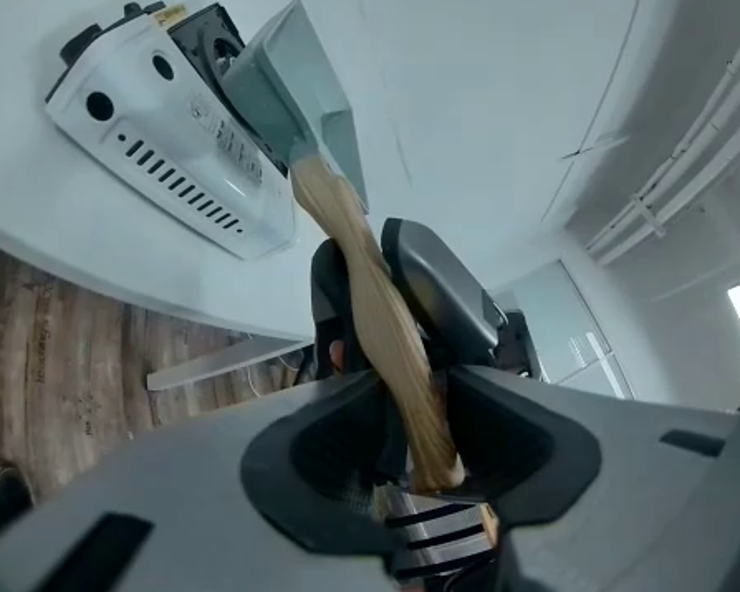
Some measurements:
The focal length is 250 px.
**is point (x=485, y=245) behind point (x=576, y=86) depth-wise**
yes

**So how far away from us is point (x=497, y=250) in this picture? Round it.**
about 2.06 m

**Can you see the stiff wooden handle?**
yes

